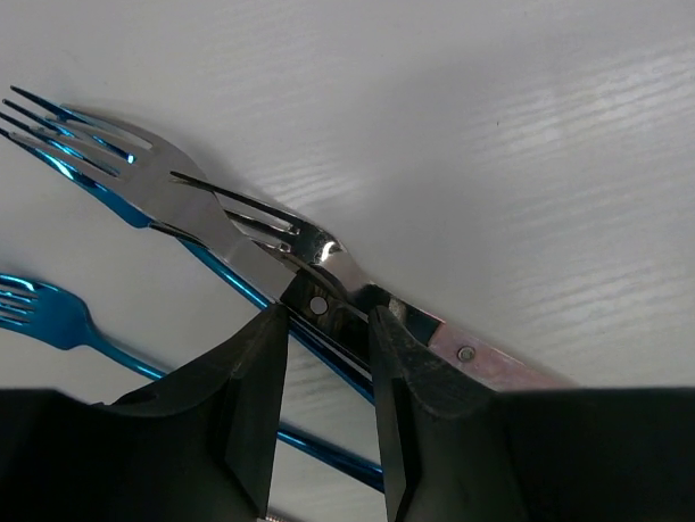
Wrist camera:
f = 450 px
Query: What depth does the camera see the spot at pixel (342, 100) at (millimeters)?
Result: Roughly 147 millimeters.
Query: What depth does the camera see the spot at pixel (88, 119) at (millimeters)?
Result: Roughly 152 millimeters.
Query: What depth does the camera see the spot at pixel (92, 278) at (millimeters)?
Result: Roughly 166 millimeters.
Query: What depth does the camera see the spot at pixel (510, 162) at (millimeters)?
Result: Roughly 147 millimeters.
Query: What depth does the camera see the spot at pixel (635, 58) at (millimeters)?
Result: Roughly 137 millimeters.
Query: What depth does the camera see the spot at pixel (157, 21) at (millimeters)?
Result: Roughly 146 millimeters.
